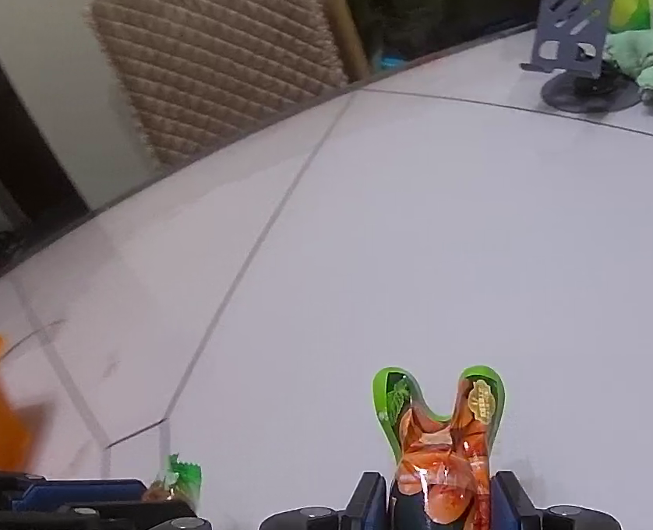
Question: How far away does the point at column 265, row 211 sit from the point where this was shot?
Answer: about 0.457 meters

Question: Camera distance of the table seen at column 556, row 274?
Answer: about 0.289 meters

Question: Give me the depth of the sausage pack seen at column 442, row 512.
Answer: about 0.121 meters

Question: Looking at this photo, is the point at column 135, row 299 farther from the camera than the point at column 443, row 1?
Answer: no

